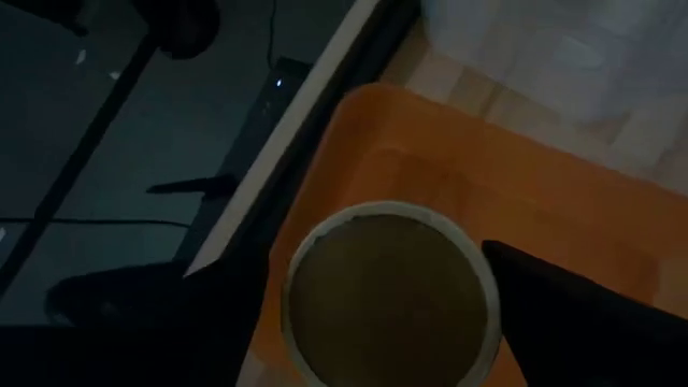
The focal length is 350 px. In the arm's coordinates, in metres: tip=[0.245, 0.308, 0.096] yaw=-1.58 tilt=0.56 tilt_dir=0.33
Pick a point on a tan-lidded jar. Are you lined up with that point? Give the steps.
Tan-lidded jar: pixel (384, 296)
Spot straight below the gripper: (378, 257)
Offset right in the image ≈ 0.003 m
Offset up in the image ≈ -0.010 m
Image right, in the arm's axes = (cos(yaw), sin(yaw)) = (cos(-1.58), sin(-1.58)) = (-0.009, -1.000)
Image up, in the arm's axes = (-sin(yaw), cos(yaw)) = (1.000, -0.009)
Move = offset right × image right + offset up × image up = 0.003 × (-0.009, -1.000) + (-0.010) × (1.000, -0.009) = (-0.010, -0.003) m
Target = tip + move = (0.245, 0.308) + (-0.010, -0.003) = (0.235, 0.305) m
Distance to move = √((-0.010)² + (-0.003)²) = 0.010 m
Lined up (within 0.02 m)? 0.010 < 0.02, so yes
